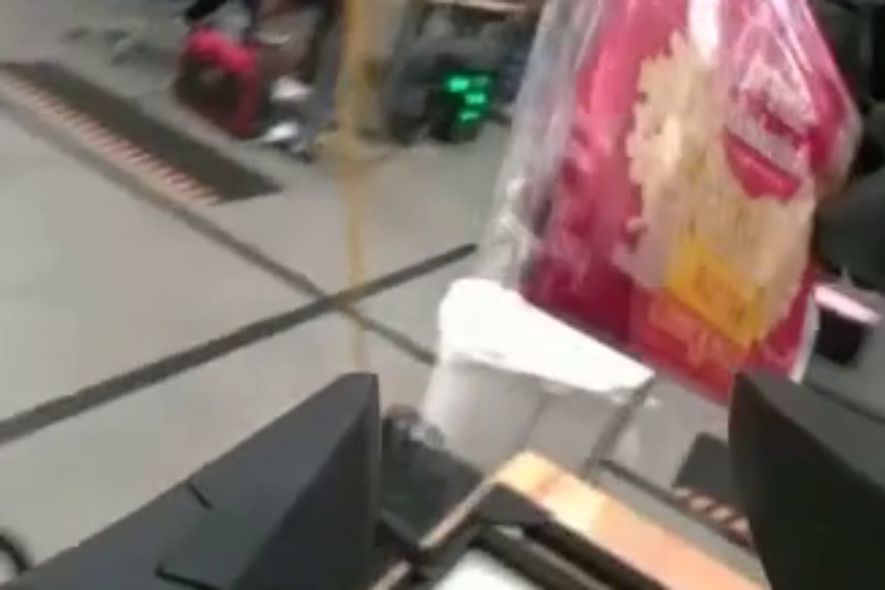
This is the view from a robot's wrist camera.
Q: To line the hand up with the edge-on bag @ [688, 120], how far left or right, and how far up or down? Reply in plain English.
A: You'd go 3.9 centimeters right and 1.7 centimeters up.
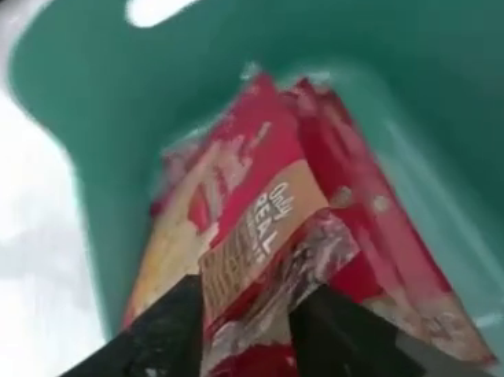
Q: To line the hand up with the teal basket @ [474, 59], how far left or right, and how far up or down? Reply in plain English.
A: You'd go 9.3 centimeters right and 5.3 centimeters up.
